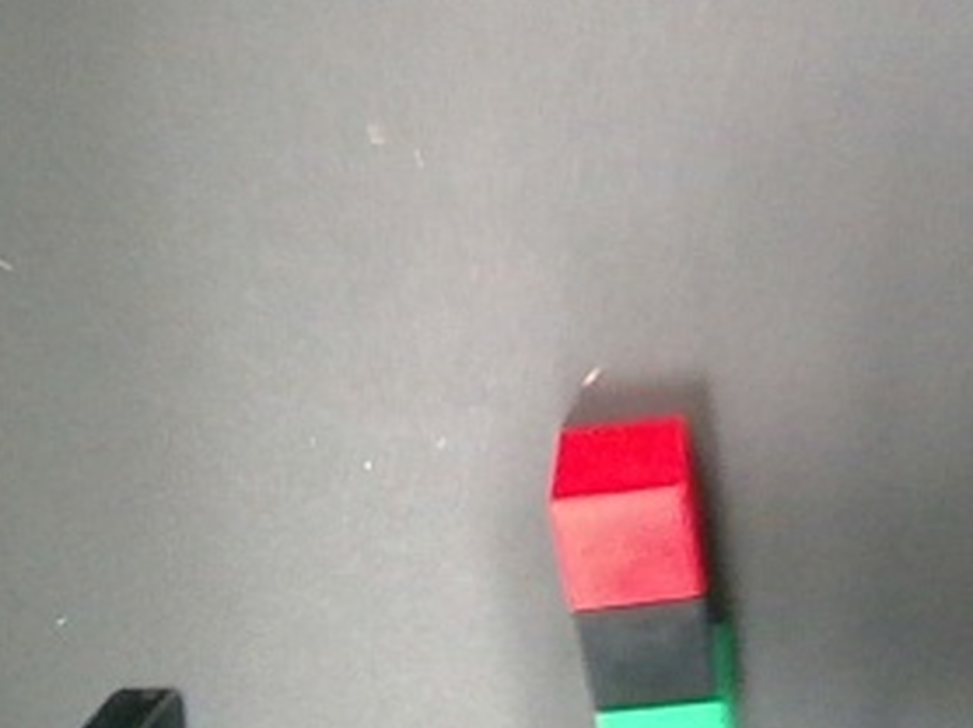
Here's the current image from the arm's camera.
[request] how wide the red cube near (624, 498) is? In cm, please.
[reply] My estimate is 3.5 cm.
